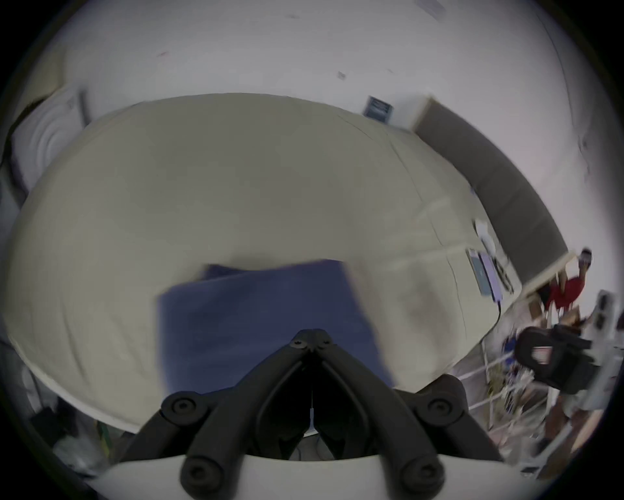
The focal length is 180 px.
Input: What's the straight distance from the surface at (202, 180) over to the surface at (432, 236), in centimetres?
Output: 50.0 cm
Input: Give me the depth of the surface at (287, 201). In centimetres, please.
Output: 29.2 cm
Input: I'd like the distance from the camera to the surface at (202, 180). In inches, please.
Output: 10.2 in
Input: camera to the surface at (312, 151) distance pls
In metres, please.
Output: 0.401 m
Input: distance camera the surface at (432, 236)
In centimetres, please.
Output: 39.0 cm
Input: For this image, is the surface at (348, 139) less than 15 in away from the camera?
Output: no
